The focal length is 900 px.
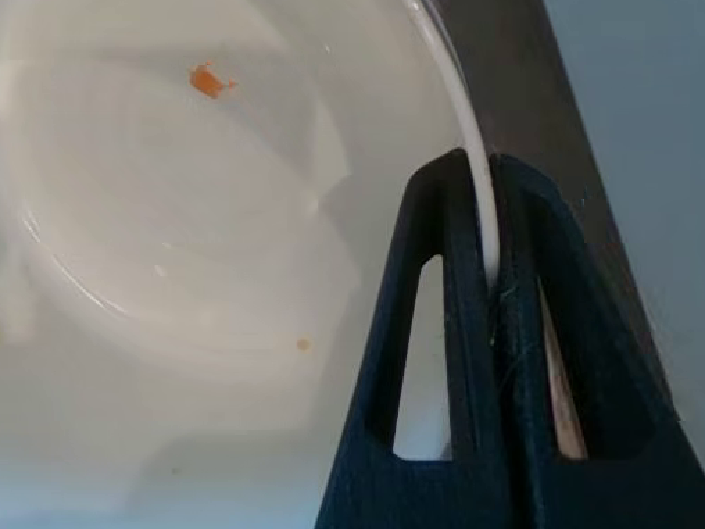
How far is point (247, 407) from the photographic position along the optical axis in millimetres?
186

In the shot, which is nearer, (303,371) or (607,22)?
(303,371)

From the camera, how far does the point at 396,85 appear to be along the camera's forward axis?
14.9 cm

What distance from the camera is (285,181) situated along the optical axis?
0.17 m

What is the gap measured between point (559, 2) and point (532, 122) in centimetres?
14.5

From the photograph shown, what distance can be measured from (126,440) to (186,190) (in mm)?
51

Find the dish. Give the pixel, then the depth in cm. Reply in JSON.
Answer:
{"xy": [47, 170], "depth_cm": 17.9}

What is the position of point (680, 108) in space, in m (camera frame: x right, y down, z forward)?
(0.159, -0.076, 0.423)

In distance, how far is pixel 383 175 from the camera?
0.16 m

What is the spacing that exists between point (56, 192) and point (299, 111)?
0.05 m

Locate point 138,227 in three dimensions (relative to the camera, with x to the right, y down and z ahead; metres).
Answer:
(-0.044, -0.008, 0.185)

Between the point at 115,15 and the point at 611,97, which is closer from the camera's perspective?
the point at 115,15

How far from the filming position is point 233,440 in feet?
0.60

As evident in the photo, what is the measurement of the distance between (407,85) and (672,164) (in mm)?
347

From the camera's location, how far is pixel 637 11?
434 millimetres

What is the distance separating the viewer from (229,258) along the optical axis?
18.5cm

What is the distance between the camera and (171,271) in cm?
18.8
